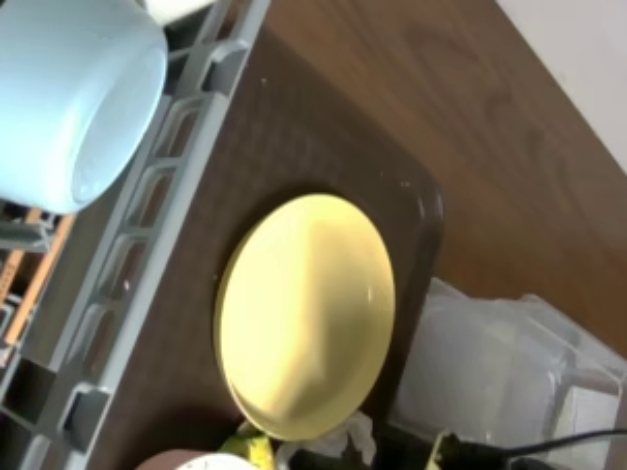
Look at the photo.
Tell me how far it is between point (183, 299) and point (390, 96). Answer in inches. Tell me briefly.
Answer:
From point (183, 299) to point (390, 96) it is 10.5 in.
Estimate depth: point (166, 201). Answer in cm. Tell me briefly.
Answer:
Point (166, 201) sits 32.5 cm from the camera.
